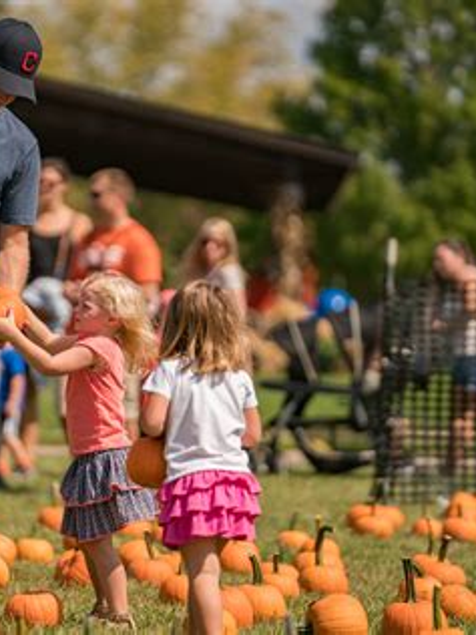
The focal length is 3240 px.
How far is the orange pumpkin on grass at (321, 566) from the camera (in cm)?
1307.7
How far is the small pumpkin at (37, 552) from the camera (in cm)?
1457.5
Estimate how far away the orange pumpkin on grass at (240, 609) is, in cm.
1135.7
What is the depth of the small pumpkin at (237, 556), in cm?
1403.1
